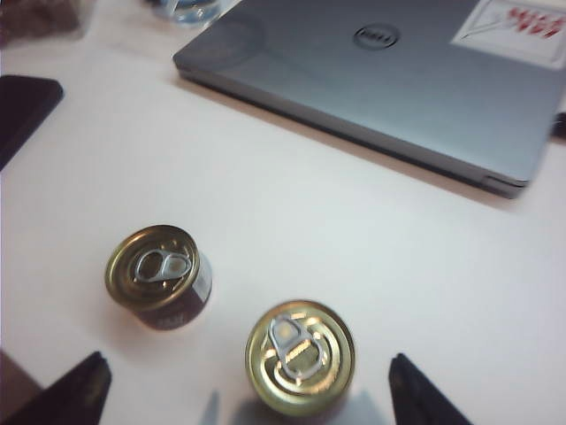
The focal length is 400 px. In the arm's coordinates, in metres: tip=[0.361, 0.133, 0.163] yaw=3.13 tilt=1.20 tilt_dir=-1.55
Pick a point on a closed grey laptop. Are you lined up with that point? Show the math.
Closed grey laptop: at (397, 79)
Spot straight below the gripper: below the picture
Gap right in the picture ≈ 0.084 m
Gap up in the picture ≈ 0.257 m
Picture right, in the arm's axes = (cos(yaw), sin(yaw)) = (cos(3.13), sin(3.13)) = (-1.000, 0.012)
Picture up, in the arm's axes = (-sin(yaw), cos(yaw)) = (-0.012, -1.000)
Move = gap right * picture right + gap up * picture up = 0.084 * (-1.000, 0.012) + 0.257 * (-0.012, -1.000) = (-0.087, -0.256) m
Target = tip + move = (0.361, 0.133) + (-0.087, -0.256) = (0.274, -0.123) m
Distance to move = sqrt((-0.087)^2 + (-0.256)^2) = 0.270 m
Lined up (within 0.02 m)? 0.270 >= 0.02, so no
